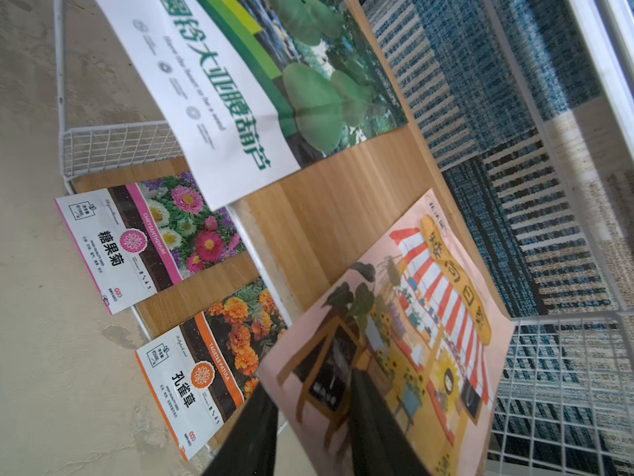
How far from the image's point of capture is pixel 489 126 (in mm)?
335

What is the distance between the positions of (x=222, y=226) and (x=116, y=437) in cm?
21.8

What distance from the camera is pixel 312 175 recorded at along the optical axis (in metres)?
0.124

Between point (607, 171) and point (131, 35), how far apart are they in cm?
41.8

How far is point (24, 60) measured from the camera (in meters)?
0.268

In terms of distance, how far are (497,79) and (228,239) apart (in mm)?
374

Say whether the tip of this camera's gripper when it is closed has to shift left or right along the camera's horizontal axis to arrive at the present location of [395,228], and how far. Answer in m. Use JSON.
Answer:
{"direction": "right", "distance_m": 0.045}

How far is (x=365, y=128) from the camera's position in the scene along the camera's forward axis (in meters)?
0.164

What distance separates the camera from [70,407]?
0.746 feet

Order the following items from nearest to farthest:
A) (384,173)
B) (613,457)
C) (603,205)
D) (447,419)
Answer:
1. (447,419)
2. (384,173)
3. (603,205)
4. (613,457)

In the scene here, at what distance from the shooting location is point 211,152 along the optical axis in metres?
0.090

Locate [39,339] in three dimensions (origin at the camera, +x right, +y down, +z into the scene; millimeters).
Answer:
(-236, 80, 226)

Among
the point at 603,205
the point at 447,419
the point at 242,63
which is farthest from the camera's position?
the point at 603,205

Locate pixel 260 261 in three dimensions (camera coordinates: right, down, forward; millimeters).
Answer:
(-21, 8, 100)

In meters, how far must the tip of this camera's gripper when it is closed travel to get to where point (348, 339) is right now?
0.020

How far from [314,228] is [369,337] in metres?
0.048

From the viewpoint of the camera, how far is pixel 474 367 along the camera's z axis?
6.38 inches

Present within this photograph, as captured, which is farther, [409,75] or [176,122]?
[409,75]

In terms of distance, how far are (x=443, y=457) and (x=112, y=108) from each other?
423mm

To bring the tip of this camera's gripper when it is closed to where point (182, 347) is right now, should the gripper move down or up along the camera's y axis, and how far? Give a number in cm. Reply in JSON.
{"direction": "down", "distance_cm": 5.7}

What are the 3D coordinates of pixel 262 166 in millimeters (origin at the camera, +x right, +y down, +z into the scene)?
(-21, -26, 104)

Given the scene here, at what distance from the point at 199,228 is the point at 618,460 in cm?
62.9

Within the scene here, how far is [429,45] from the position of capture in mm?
345

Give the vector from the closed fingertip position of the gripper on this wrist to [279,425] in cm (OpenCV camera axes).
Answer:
(-4.7, 17.0, 24.1)

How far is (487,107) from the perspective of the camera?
1.081 ft

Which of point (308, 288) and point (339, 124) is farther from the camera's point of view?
point (339, 124)
